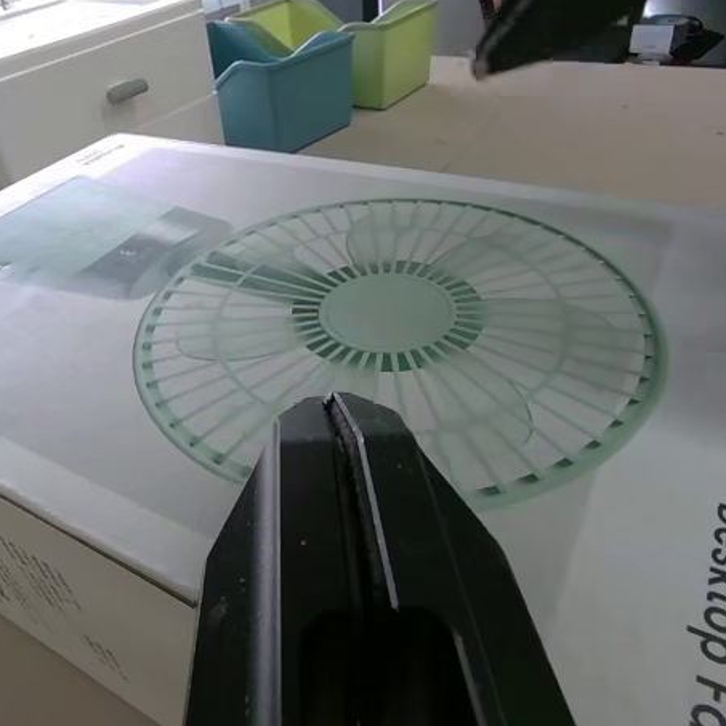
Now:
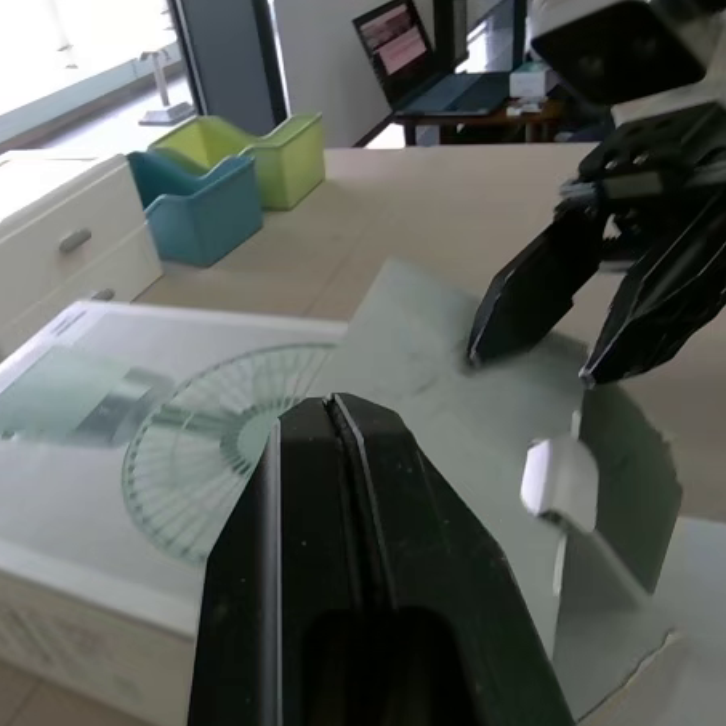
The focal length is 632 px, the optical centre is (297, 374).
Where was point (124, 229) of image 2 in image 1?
[187, 95]
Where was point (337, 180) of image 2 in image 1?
[442, 86]
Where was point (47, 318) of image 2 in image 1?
hidden
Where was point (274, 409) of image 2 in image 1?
[380, 275]
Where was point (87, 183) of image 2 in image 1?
[151, 23]
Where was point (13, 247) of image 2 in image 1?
[50, 80]
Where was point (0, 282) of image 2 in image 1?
[29, 121]
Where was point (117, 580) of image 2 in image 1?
[99, 489]
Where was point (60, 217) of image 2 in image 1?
[113, 56]
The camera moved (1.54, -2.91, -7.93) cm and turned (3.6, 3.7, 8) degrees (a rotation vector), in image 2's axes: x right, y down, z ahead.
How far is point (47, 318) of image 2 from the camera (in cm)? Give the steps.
Match in image 1: hidden, so can't triangulate
Estimated depth ≈ 41.9 cm
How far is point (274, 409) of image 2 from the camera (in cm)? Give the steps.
Match in image 1: (380, 275)
Lens distortion: small
Without the rotation = (380, 275) rotated by (-3.6, -3.7, -8) degrees = (327, 308)
Disparity in y = 308 - 409 = -101 px
Pixels from centre = 308 - 374 = -66 px
Depth = (focal length × move down - pixels from centre × move ahead) / disparity = (632 × (-2.91) - (-66) × (-7.93)) / (-101) = (-1839.12 - 523.38) / (-101) = -2362.5 / (-101) = 23.4 cm
